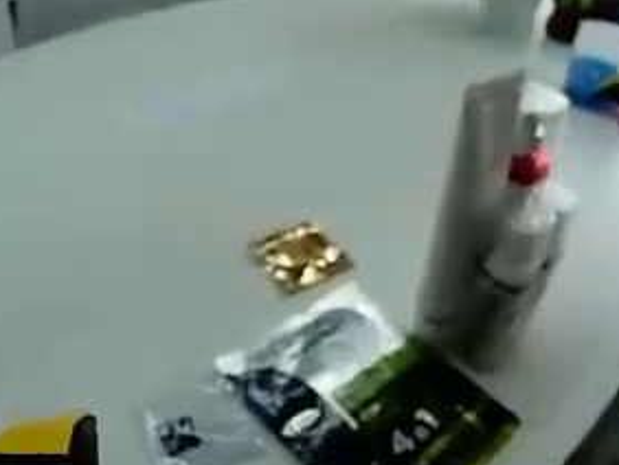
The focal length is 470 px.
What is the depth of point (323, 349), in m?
0.29
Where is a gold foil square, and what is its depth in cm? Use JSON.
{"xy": [301, 257], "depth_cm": 36.3}
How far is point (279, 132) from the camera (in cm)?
51.7
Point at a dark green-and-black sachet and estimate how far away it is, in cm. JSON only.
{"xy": [400, 437], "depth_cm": 24.6}
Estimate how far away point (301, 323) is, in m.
0.31
